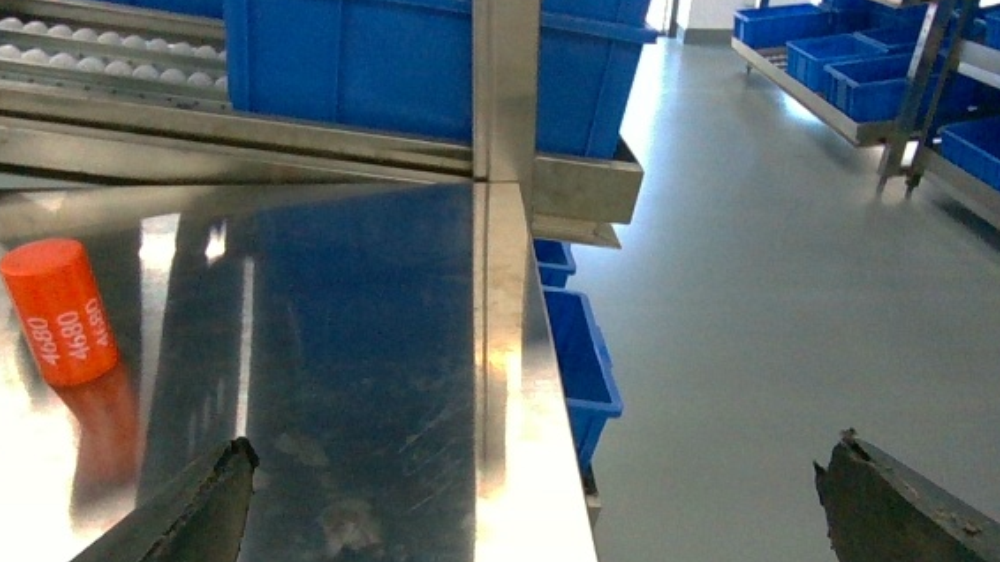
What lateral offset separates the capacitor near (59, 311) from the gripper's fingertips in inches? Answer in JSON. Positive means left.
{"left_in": 10.2}
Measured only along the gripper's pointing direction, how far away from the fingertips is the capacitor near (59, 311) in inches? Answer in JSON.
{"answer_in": 11.2}
